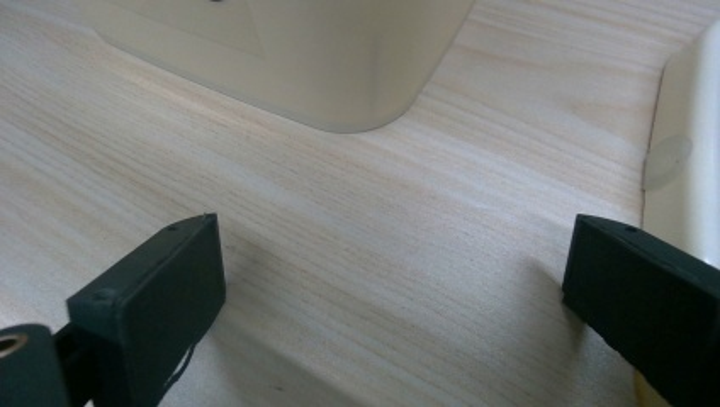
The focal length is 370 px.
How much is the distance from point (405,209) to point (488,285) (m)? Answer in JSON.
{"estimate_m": 0.031}
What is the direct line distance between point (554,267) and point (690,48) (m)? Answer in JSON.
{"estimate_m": 0.096}
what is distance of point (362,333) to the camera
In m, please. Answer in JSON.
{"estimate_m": 0.094}
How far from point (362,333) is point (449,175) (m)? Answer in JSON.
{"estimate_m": 0.054}
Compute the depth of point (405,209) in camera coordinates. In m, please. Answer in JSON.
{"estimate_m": 0.110}
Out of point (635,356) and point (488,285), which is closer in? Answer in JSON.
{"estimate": "point (635,356)"}
